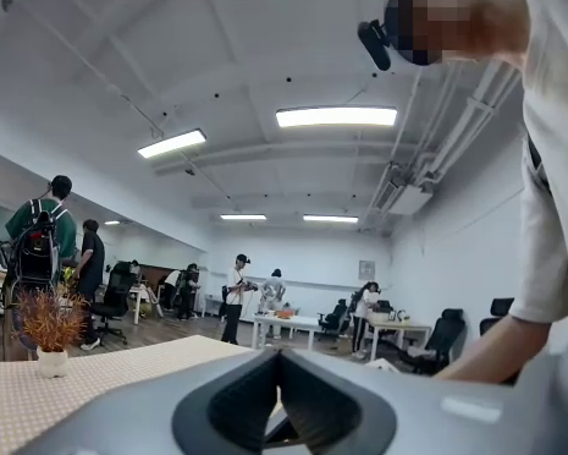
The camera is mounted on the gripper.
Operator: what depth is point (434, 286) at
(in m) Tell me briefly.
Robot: Depth: 2.51 m.
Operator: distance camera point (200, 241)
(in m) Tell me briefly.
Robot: Close to 5.34 m.
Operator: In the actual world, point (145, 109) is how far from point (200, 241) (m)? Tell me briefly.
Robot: Around 3.83 m.
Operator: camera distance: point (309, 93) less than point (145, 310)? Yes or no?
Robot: Yes
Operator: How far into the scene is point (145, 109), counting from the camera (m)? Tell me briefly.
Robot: Approximately 2.39 m.
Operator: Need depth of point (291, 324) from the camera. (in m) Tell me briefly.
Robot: The depth is 2.09 m.
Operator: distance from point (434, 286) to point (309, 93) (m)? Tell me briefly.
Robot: Straight line: 3.47 m.
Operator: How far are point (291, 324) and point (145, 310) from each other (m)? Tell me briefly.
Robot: About 3.67 m, straight-line.
